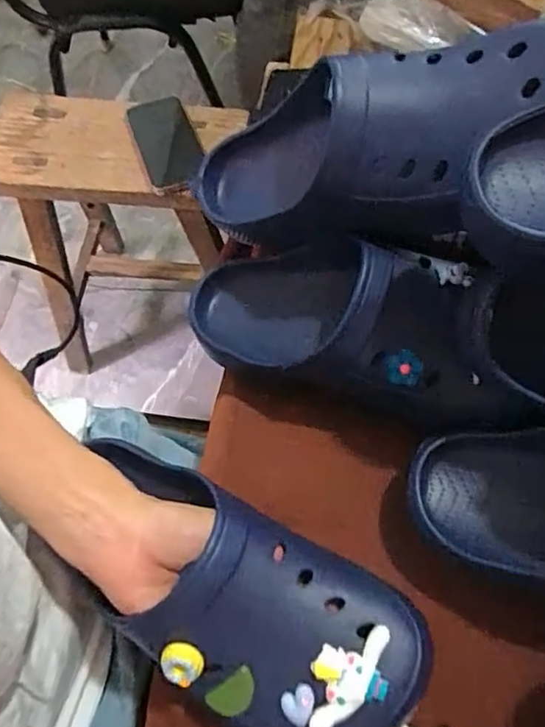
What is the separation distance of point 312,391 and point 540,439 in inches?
6.33

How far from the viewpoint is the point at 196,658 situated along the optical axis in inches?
14.06

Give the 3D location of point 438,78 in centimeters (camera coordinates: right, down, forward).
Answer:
(10.6, -18.2, 34.5)

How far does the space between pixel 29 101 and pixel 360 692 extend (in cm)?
85.1

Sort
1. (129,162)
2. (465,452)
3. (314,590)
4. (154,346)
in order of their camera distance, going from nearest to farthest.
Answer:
(314,590)
(465,452)
(129,162)
(154,346)

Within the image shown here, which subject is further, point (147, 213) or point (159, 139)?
point (147, 213)

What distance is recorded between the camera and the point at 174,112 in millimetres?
785

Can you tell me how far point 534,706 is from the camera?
393 millimetres

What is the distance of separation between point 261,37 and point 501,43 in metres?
0.911

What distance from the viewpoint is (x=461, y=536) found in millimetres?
404

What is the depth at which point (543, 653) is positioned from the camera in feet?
1.331

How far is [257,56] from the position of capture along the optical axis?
1.152m

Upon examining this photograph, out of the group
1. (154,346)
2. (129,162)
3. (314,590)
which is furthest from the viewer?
(154,346)

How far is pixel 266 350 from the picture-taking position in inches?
17.89

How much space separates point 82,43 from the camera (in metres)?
1.672

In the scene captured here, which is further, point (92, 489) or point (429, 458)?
point (429, 458)

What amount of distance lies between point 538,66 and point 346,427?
27.9cm

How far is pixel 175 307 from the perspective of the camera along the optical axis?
1.258 m

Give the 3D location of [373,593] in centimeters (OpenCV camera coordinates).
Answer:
(6.3, 13.6, 37.3)

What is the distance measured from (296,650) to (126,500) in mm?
129

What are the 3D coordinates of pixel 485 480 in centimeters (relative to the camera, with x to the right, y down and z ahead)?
(14.6, 7.7, 40.2)

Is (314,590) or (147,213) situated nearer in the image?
(314,590)

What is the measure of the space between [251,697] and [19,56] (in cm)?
193.3
